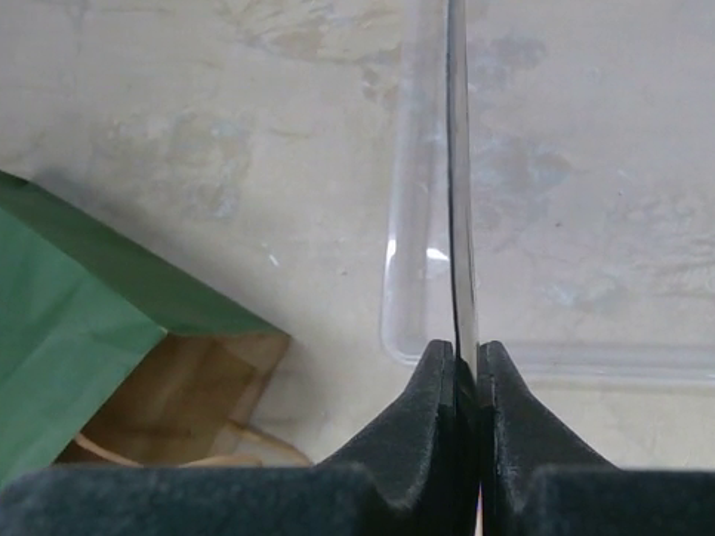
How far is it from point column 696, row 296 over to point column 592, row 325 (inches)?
Around 2.4 in.
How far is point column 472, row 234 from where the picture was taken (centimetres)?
Point column 472, row 234 sits about 39.5 cm away.
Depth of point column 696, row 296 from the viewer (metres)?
It's 0.334 m away.
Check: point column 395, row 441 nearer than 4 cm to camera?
no
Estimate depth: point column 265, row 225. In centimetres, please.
The depth is 45.7 cm.
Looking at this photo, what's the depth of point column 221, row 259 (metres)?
It's about 0.465 m away.
